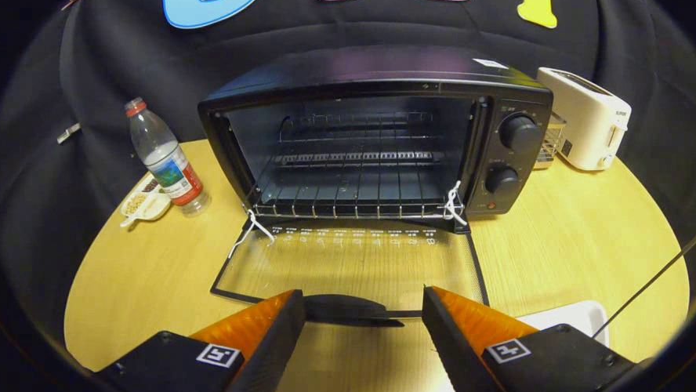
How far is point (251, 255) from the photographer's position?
0.952ft

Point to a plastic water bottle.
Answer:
[166, 161]

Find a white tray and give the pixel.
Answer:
[574, 314]

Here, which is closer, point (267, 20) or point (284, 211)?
point (284, 211)

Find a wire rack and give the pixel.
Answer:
(358, 201)

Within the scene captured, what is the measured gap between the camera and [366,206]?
0.890ft

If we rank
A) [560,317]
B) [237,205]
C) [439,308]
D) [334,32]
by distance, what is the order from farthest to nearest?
[334,32] → [237,205] → [560,317] → [439,308]

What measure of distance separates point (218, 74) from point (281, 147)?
13.54 inches

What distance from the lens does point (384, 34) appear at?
44.7 centimetres

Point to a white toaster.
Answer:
(589,118)

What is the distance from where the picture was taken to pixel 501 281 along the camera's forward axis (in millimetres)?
230

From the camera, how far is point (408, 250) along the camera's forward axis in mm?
276

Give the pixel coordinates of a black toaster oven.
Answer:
(374, 138)

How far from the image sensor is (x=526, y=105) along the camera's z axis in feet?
0.545

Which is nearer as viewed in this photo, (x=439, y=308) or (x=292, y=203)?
(x=439, y=308)

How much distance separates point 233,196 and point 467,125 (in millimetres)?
343

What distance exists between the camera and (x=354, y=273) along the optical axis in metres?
0.264

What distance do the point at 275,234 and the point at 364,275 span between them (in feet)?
0.409

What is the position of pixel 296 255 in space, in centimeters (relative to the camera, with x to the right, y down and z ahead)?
(-5.9, 7.9, 28.4)

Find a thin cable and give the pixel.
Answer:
[663, 270]

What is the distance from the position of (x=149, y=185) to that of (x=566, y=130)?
0.857 meters

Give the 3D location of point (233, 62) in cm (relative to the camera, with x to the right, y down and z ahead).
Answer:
(-26.5, -34.2, 46.6)

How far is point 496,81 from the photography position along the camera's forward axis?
16.2cm
